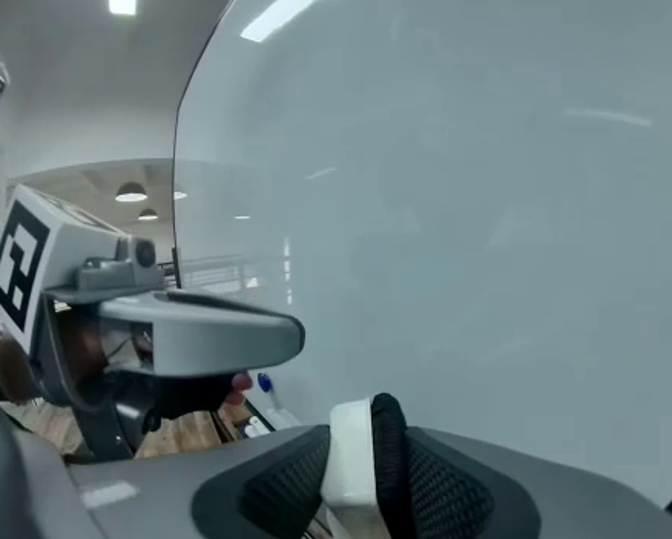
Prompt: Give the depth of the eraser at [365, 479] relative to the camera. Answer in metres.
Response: 0.074 m

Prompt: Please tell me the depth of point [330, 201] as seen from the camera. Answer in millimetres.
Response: 187 mm

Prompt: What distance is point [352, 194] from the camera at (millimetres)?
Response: 168 mm

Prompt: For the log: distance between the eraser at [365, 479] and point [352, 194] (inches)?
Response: 6.8 in

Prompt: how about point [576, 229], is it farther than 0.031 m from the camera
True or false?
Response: True

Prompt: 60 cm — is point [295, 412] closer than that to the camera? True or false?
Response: True

